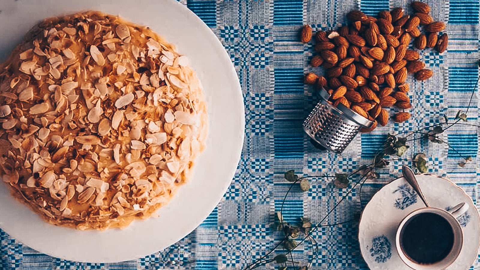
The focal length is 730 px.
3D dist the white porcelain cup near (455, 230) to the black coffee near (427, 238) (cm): 3.0
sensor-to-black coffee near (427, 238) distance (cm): 77.1
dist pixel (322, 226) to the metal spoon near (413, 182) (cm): 11.1
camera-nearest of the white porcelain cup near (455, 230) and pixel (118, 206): pixel (118, 206)
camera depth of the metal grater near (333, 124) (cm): 76.2
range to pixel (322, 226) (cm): 81.3
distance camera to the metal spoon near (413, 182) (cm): 77.7
